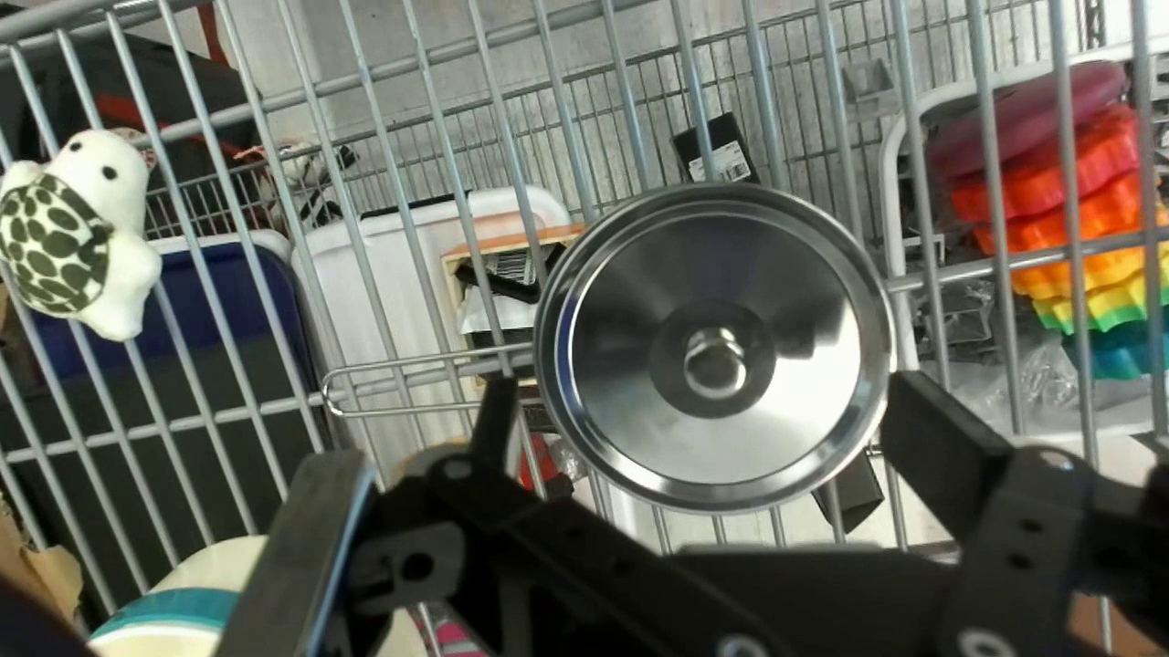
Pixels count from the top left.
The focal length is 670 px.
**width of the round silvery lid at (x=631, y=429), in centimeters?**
That'd be about 11.0 centimeters.

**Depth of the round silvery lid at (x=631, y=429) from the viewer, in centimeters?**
Depth: 21.8 centimeters.

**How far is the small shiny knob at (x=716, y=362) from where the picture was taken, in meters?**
The small shiny knob at (x=716, y=362) sits about 0.208 meters away.

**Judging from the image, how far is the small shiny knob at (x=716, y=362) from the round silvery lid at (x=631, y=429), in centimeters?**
Estimated: 3.6 centimeters.

